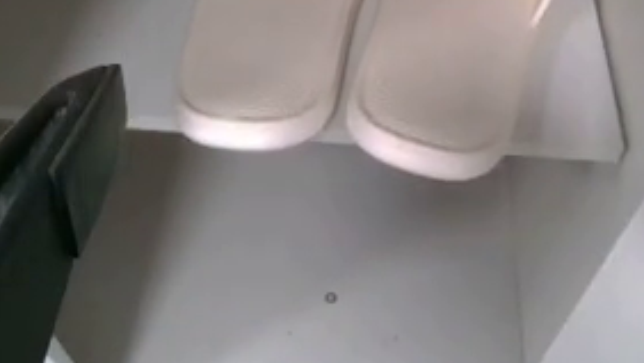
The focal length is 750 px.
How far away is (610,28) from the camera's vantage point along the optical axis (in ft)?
1.024

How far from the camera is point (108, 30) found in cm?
33.8

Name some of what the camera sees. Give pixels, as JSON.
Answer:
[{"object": "cream slippers", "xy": [439, 26]}]

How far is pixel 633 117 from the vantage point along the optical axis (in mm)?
286

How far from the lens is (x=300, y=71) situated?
30.3cm
